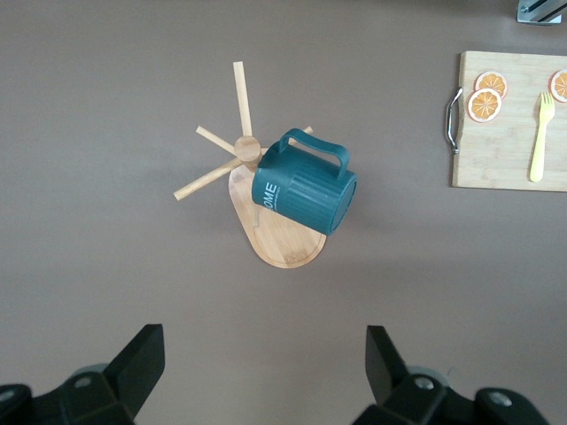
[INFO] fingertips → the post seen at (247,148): 20.0cm
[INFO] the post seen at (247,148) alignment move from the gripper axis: 2.6cm to the left, 11.1cm up
